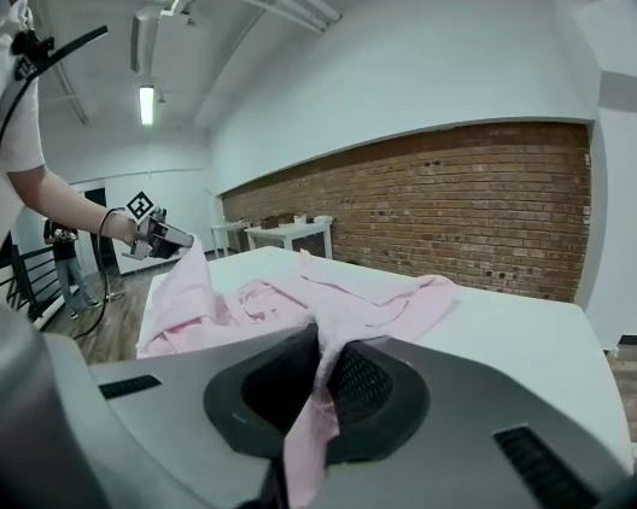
- What's the depth to pixel [221, 179]? Report lengths in feet. A rough figure will do. Just the number.
= 11
- What's the z-distance of pixel [379, 153] from the camera? Report lengths in feet. A rough figure will do. Just the number.
= 4
- Depth estimate for pixel [420, 174], please. Report lengths in feet. A rough figure will do. Just the number.
= 4
